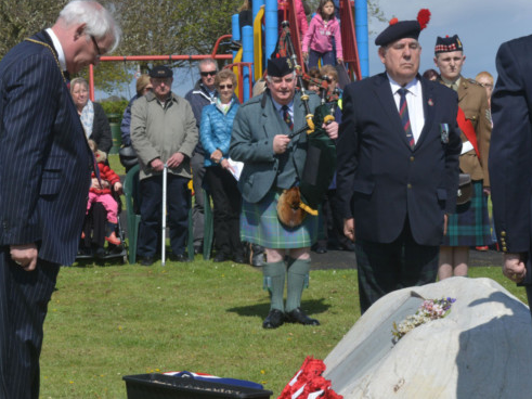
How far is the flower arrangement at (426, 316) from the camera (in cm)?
526.6
